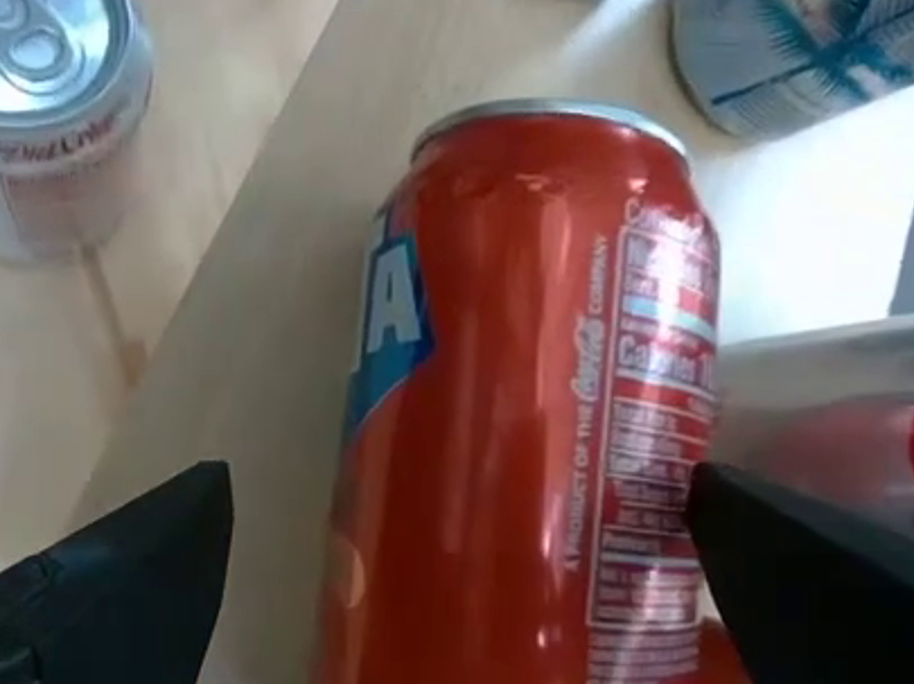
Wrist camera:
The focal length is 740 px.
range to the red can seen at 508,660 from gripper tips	2.3 cm
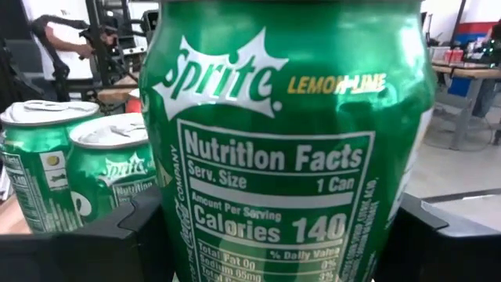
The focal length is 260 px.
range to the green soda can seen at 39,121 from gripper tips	15.2 cm
